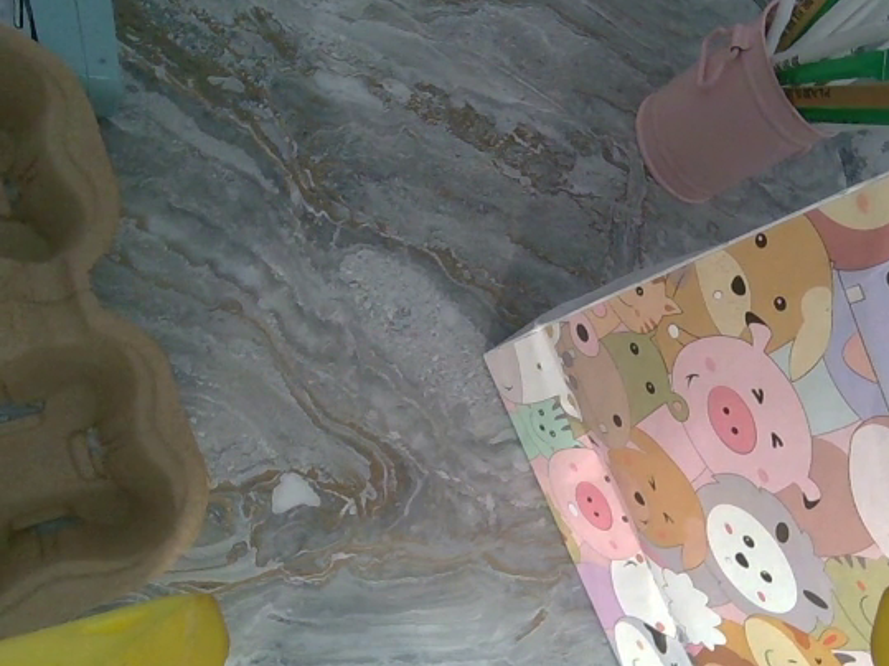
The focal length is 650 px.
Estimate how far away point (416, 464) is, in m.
0.34
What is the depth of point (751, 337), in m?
0.23
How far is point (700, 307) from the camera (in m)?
0.24
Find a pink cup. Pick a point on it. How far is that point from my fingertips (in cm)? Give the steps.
Where the fingertips would meet: pixel (545, 626), depth ≈ 9.3 cm
Pink cup: pixel (719, 122), depth ≈ 43.2 cm
Forward = object depth - fingertip depth = 43.2 - 9.3 = 33.9 cm
Right of the fingertips ≈ 12.2 cm
Down from the fingertips ≈ -21.0 cm
Total distance = √(forward² + right² + down²) = √(33.9² + 12.2² + (-21.0)²) = 41.7 cm
